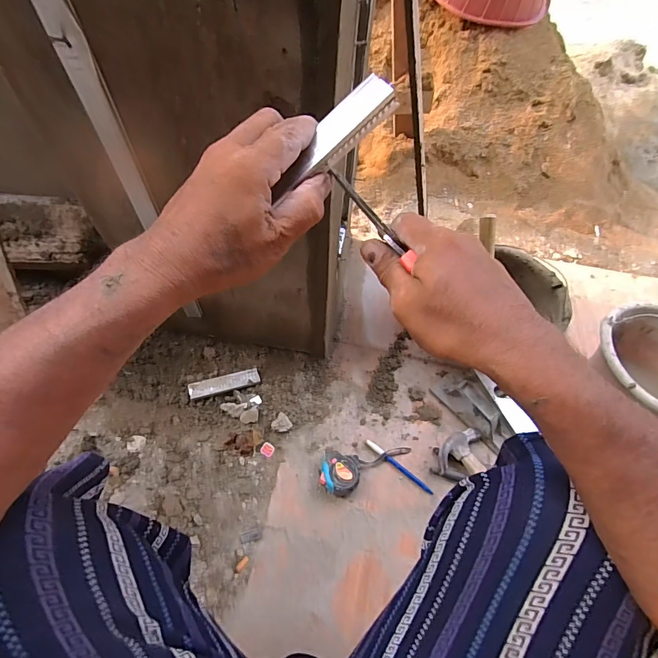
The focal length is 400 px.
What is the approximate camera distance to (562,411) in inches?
9.49

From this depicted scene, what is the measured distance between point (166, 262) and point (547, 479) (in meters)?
0.33

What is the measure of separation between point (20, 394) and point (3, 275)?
489 millimetres

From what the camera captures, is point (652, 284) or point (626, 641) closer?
point (626, 641)

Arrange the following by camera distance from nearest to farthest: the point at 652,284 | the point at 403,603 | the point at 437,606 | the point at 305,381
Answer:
the point at 437,606
the point at 403,603
the point at 305,381
the point at 652,284

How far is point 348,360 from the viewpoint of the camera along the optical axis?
88.4cm

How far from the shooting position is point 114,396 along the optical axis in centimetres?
73.8

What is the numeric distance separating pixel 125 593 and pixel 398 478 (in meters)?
0.54

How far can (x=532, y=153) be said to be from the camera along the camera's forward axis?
1224mm

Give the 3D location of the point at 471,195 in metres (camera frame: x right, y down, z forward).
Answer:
(0.439, -0.412, 1.235)

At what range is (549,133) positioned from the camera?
1.23 metres

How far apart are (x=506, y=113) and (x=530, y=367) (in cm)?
127.3

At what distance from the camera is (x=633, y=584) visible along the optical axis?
0.25 meters

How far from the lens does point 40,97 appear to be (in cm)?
44.2

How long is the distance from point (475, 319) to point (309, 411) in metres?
0.59

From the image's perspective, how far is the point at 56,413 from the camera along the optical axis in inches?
9.51

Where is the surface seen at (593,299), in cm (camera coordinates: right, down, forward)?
(66.8, -7.5, 101.0)

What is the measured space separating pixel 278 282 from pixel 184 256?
1.407ft

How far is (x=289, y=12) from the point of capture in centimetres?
34.2

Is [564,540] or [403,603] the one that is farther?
[403,603]

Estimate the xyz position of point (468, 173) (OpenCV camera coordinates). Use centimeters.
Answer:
(42.9, -47.7, 123.0)

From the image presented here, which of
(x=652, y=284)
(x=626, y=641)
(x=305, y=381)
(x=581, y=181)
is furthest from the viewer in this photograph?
(x=581, y=181)

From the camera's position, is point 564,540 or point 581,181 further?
point 581,181
